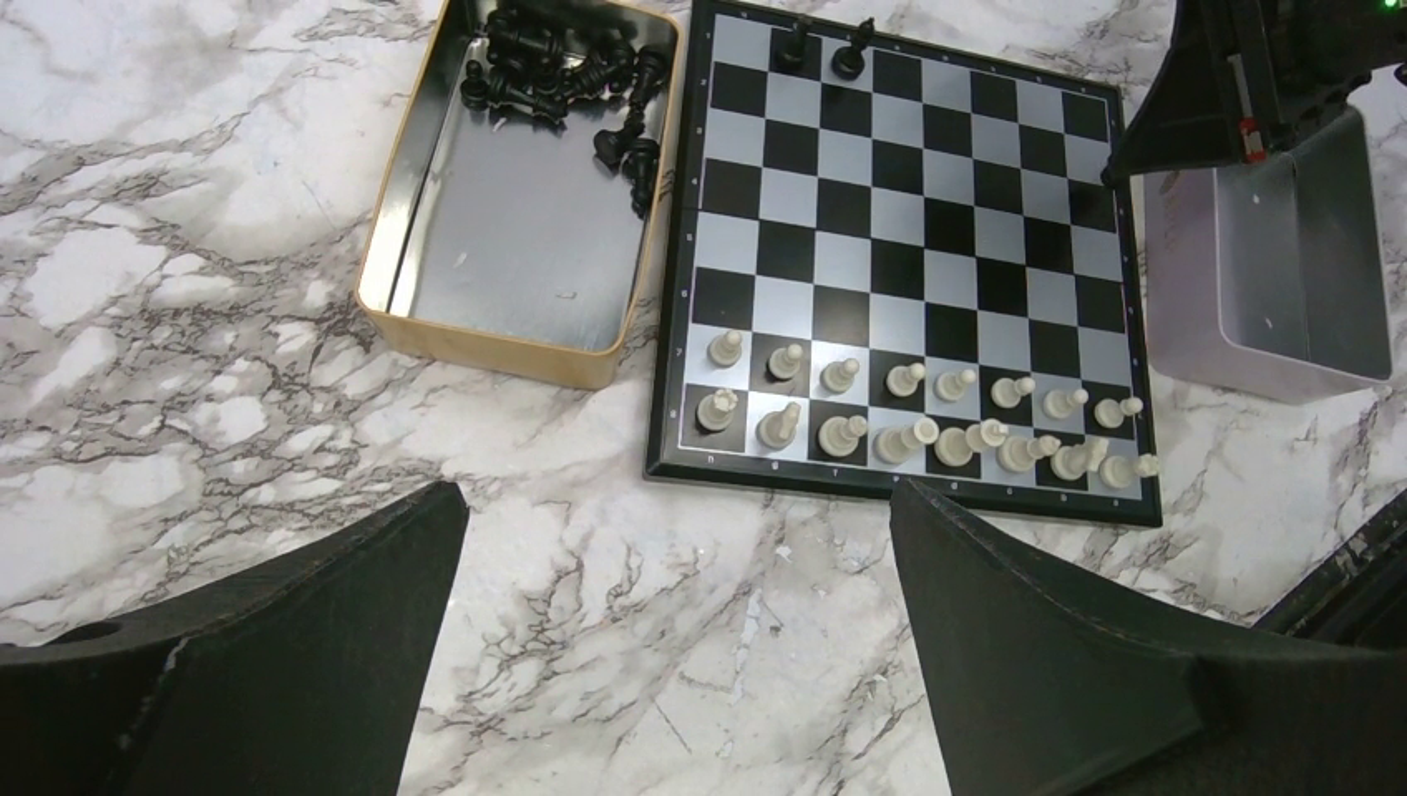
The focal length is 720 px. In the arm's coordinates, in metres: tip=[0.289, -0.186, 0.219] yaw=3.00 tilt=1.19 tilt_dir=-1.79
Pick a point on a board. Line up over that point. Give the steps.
Board: at (901, 231)
Going straight down, the gripper lands at: (611, 574)
Offset right in the picture ≈ 0.152 m
Offset up in the picture ≈ 0.186 m
Picture right, in the arm's axes = (cos(yaw), sin(yaw)) = (cos(3.00), sin(3.00)) = (-0.990, 0.141)
Picture up, in the arm's axes = (-sin(yaw), cos(yaw)) = (-0.141, -0.990)
Move = offset right × picture right + offset up × picture up = 0.152 × (-0.990, 0.141) + 0.186 × (-0.141, -0.990) = (-0.177, -0.163) m
Target = tip + move = (0.289, -0.186) + (-0.177, -0.163) = (0.112, -0.349) m
Length of the move = √((-0.177)² + (-0.163)²) = 0.241 m
Lined up before moving (within 0.02 m)? 0.241 ≥ 0.02, so no
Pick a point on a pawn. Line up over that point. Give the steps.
Pawn: at (1110, 410)
Going straight down, the gripper lands at: (611, 574)
Offset right in the picture ≈ 0.267 m
Offset up in the picture ≈ 0.088 m
Picture right, in the arm's axes = (cos(yaw), sin(yaw)) = (cos(3.00), sin(3.00)) = (-0.990, 0.141)
Picture up, in the arm's axes = (-sin(yaw), cos(yaw)) = (-0.141, -0.990)
Move = offset right × picture right + offset up × picture up = 0.267 × (-0.990, 0.141) + 0.088 × (-0.141, -0.990) = (-0.277, -0.049) m
Target = tip + move = (0.289, -0.186) + (-0.277, -0.049) = (0.012, -0.235) m
Length of the move = √((-0.277)² + (-0.049)²) = 0.281 m
Lined up before moving (within 0.02 m)? 0.281 ≥ 0.02, so no
